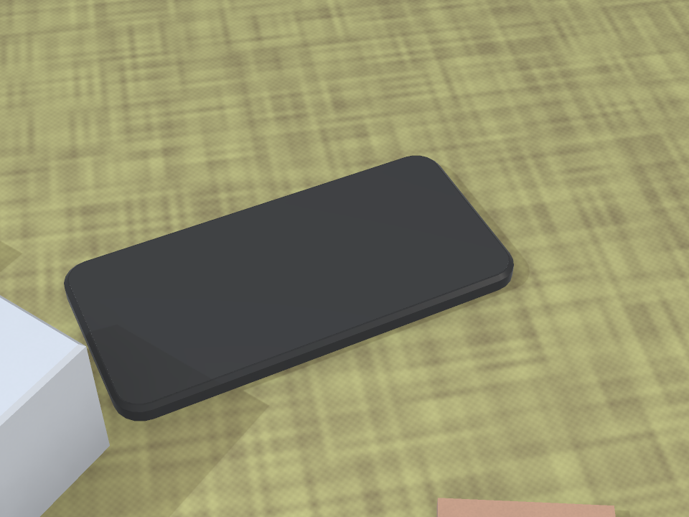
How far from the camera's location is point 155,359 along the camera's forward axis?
0.397m

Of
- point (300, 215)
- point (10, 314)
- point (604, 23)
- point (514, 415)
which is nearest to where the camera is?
point (10, 314)

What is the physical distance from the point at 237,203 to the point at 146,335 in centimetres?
7.8

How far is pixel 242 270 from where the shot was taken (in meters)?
0.425

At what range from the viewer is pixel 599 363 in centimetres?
40.7

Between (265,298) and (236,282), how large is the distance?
13mm

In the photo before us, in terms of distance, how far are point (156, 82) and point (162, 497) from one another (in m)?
0.207

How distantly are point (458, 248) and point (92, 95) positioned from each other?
0.579ft

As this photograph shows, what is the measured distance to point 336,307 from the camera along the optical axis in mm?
413

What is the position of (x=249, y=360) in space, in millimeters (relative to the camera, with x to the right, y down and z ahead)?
(-32, 34, 397)

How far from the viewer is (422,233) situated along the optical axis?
438 millimetres

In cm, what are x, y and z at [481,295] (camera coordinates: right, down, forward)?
(4.9, 1.3, 42.6)

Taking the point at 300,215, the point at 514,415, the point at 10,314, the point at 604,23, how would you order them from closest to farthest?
1. the point at 10,314
2. the point at 514,415
3. the point at 300,215
4. the point at 604,23

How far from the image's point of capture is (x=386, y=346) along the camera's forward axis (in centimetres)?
41.2

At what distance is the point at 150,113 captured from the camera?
497 mm

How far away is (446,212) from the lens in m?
0.446

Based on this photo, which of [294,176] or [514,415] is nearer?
[514,415]

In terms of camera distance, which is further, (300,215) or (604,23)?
(604,23)

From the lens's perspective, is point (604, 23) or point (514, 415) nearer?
point (514, 415)

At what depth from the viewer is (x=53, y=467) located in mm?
358

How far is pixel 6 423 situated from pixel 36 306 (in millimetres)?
101

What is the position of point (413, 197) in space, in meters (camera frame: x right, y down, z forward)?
(0.026, -0.023, 0.451)

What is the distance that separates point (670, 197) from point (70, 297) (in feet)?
0.755
